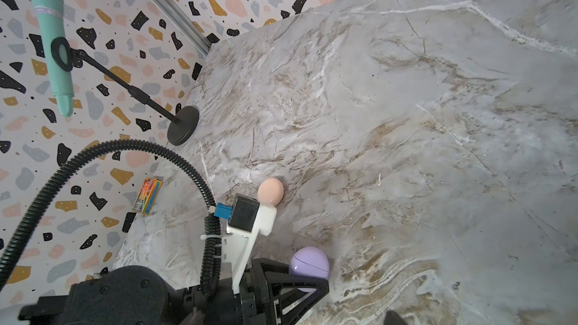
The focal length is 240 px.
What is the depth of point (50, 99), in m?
0.554
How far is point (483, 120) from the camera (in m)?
0.296
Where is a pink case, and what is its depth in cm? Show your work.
Position in the image: (271, 191)
Edges: (259, 187), (284, 195)
Size in pixels = √((284 − 259)² + (195 − 187)²) = 26 px
Physical size ≈ 4.7 cm
Depth = focal length × physical size / size in pixels = 240 × 4.7 / 26 = 43.4 cm
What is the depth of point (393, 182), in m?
0.326
